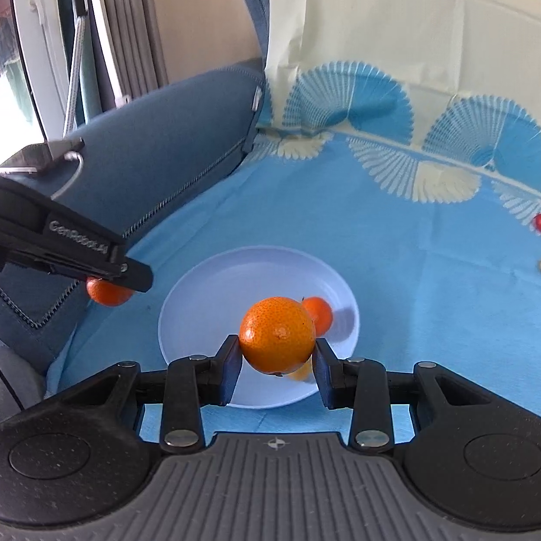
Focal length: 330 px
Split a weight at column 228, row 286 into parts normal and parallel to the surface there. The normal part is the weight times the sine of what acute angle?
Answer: ~82°
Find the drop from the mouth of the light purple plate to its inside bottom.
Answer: ~2 cm
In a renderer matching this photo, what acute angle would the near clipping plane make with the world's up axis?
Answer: ~46°
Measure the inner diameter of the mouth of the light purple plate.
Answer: ~18 cm
